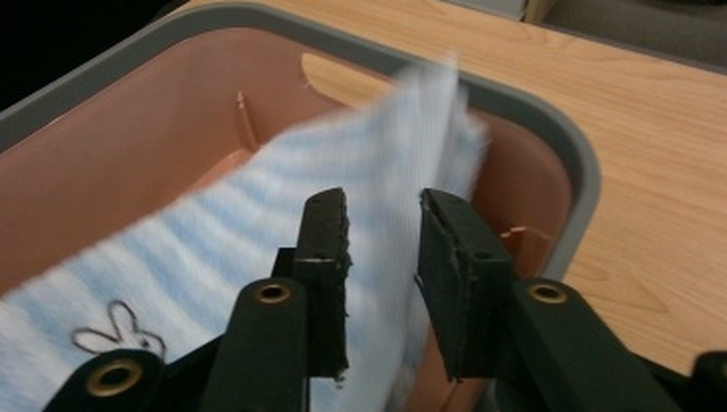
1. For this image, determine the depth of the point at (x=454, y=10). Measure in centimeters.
approximately 35.0cm
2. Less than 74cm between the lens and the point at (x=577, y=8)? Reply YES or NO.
NO
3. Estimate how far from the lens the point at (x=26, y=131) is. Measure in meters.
approximately 0.163m
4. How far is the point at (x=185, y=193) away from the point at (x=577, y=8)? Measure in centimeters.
approximately 152.4cm
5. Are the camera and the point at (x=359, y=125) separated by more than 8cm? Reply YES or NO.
YES
